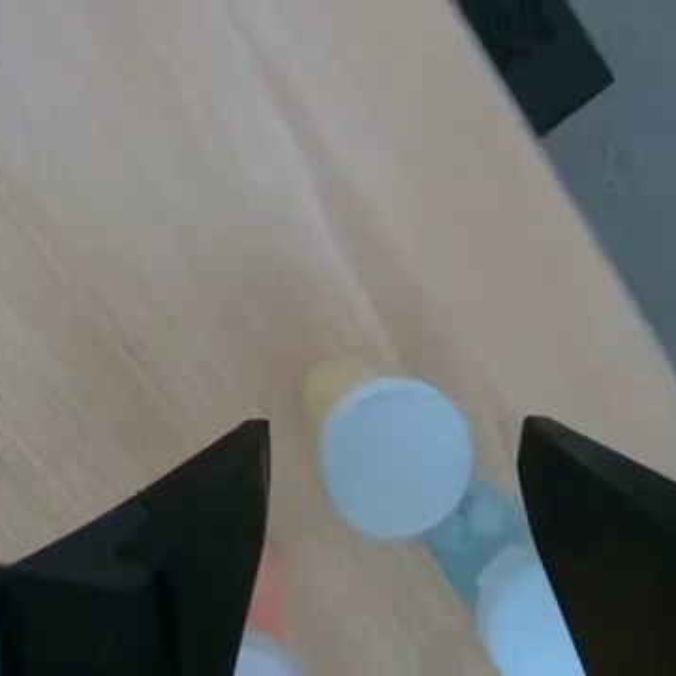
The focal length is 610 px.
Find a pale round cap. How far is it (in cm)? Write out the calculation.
Position in the image: (397, 457)
Edges: (396, 378), (396, 536)
Size in the image = 536 - 378 = 158 px
Actual size ≈ 3.3 cm
Depth = focal length × actual size / size in the image = 610 × 3.3 / 158 = 12.7 cm
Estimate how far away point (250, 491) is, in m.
0.089
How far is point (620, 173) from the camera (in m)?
0.999
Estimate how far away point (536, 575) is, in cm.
11.4
